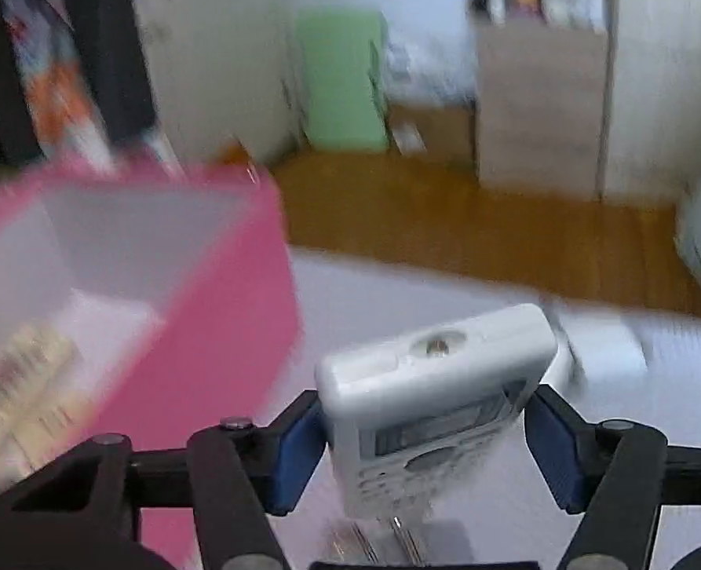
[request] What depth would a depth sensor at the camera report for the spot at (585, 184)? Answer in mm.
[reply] 1999
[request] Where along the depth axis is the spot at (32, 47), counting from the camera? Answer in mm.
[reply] 939
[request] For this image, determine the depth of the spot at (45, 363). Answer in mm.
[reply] 360
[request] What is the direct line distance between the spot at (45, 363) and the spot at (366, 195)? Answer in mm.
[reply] 1866
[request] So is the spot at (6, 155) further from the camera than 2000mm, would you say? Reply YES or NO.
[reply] NO.
